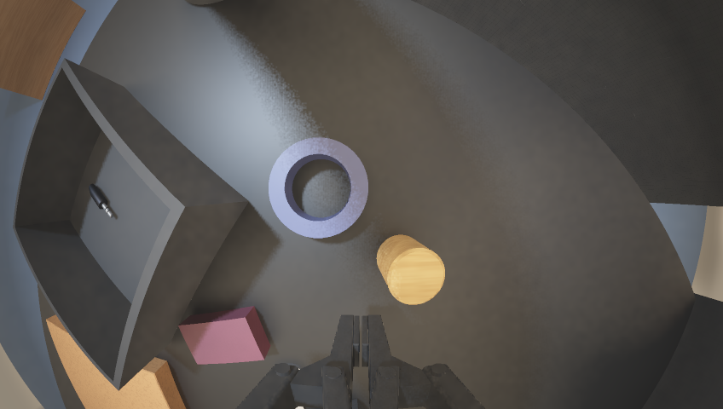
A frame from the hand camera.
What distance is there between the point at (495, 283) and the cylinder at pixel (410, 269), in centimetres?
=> 8.4 cm.
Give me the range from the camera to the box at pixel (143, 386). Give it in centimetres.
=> 11.6 cm.
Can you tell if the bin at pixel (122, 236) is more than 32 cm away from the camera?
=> No.
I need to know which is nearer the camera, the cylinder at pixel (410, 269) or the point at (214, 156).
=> The cylinder at pixel (410, 269).
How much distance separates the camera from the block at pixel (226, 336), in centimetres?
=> 12.4 cm.
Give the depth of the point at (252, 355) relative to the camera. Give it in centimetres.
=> 12.5 cm.
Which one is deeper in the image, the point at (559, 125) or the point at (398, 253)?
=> The point at (559, 125).
